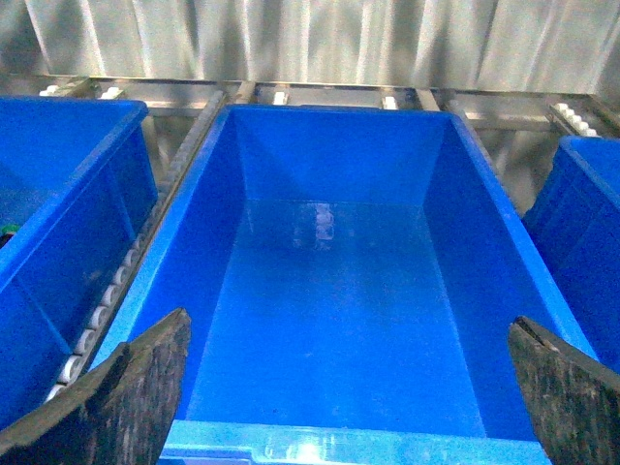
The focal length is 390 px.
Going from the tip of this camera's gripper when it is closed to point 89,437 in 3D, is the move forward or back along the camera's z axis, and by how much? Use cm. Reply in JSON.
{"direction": "back", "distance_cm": 3.9}

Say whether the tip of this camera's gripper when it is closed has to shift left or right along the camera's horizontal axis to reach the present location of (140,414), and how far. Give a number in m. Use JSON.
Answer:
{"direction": "left", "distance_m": 0.043}

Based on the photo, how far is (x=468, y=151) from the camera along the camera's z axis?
1.693 ft

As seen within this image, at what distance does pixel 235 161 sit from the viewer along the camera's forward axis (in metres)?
0.630

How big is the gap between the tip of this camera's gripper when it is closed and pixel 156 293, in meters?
0.272

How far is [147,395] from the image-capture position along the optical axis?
0.080 m

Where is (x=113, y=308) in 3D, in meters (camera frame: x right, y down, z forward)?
(-0.224, 0.081, 0.440)

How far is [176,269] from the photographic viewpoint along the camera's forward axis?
0.384 meters

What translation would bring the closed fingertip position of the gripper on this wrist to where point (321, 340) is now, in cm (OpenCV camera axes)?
(0.5, 10.5, 37.6)

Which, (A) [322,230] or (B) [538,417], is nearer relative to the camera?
(B) [538,417]

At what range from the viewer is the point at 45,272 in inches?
15.06

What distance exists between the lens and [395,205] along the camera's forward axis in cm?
69.8

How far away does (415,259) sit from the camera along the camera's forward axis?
23.44 inches

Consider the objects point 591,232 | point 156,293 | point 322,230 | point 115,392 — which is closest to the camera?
point 115,392

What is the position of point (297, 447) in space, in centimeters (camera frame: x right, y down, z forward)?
(-0.6, 11.6, 21.2)

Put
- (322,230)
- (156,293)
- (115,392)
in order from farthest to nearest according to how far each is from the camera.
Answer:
1. (322,230)
2. (156,293)
3. (115,392)

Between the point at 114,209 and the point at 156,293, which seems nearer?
the point at 156,293

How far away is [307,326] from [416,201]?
12.85 inches

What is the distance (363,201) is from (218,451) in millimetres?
538

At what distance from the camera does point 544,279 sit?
324 mm

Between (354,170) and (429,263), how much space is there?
0.658 feet

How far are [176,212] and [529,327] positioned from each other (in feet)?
1.222

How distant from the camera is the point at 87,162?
1.483 feet

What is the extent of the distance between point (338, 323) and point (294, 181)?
28.2cm

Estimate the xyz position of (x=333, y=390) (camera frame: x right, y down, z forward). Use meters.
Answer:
(0.027, 0.169, 0.426)

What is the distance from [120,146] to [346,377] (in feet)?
1.363
